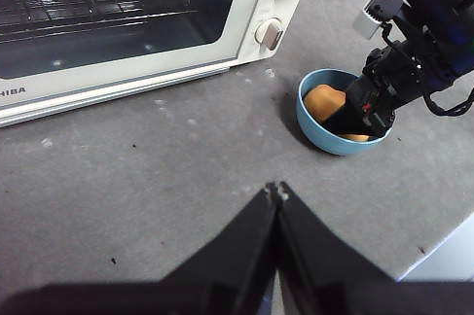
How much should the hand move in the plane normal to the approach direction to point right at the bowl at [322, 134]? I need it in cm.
Aligning the claw with the bowl at [322, 134] in the gripper's own frame takes 5.2 centimetres to the right and 13.4 centimetres down.
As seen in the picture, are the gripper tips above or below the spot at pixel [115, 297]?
In the picture, the gripper tips are above the spot at pixel [115, 297].
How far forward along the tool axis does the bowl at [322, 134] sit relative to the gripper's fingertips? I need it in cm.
The bowl at [322, 134] lies ahead of the gripper tips, along the gripper axis, by 35.4 centimetres.
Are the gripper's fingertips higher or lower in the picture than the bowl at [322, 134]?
In the picture, the gripper's fingertips appear lower than the bowl at [322, 134].
